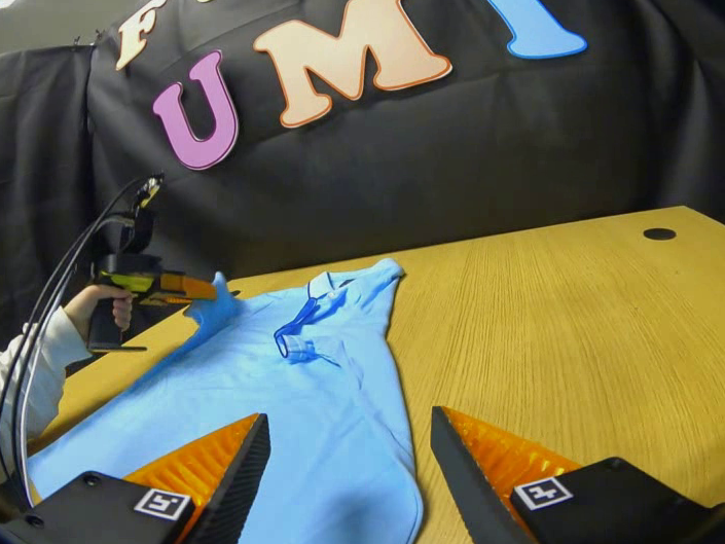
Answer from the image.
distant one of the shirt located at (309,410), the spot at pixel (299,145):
the spot at pixel (299,145)
